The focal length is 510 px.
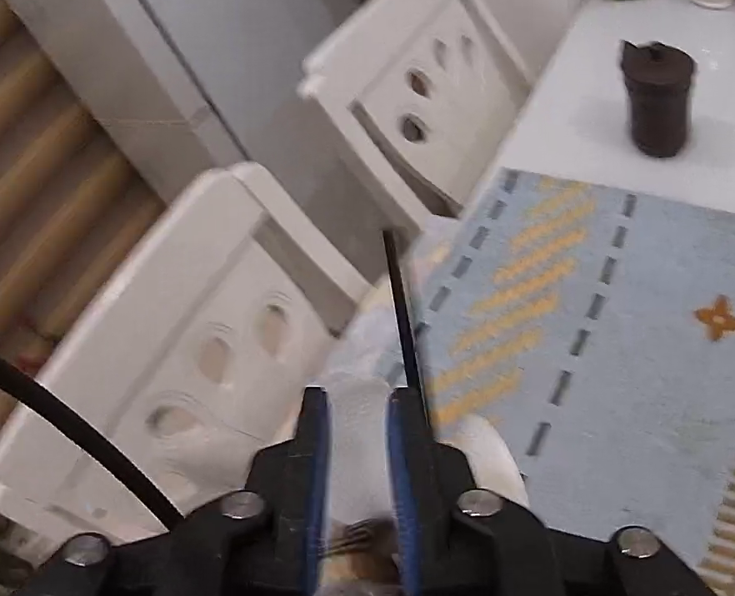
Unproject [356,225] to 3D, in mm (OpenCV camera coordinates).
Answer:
(-28, -182, 1283)

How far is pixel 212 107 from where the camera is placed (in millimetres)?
885

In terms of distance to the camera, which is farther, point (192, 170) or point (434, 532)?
point (192, 170)

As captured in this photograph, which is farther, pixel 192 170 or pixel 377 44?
pixel 192 170

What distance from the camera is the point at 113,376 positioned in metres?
0.362

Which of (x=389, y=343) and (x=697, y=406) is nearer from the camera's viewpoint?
(x=697, y=406)

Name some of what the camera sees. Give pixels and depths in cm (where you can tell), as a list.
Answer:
- white paddle (483, 455)
- dark lidded cup (658, 101): 40.1 cm
- single black chopstick (402, 310)

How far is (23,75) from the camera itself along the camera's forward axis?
1038mm

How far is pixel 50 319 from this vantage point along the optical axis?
51.46 inches

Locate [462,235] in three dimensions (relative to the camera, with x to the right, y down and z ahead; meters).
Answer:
(0.090, -0.059, 0.483)

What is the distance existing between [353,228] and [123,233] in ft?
2.340

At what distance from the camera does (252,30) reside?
87.9 centimetres

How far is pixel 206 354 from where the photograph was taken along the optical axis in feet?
1.386

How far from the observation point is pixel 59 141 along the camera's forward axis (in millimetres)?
1182

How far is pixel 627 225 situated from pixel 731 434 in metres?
0.214

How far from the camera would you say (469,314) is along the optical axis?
42.3 centimetres

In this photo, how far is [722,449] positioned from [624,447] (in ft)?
0.236

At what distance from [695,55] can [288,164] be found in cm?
80.6
